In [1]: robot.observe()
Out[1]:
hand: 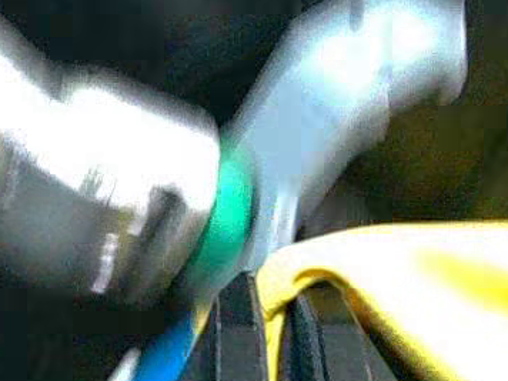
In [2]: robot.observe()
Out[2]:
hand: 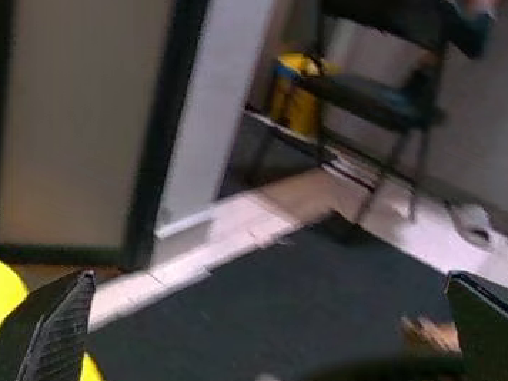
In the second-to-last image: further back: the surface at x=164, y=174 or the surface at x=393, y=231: The surface at x=164, y=174.
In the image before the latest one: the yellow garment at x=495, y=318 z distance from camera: 101 millimetres.
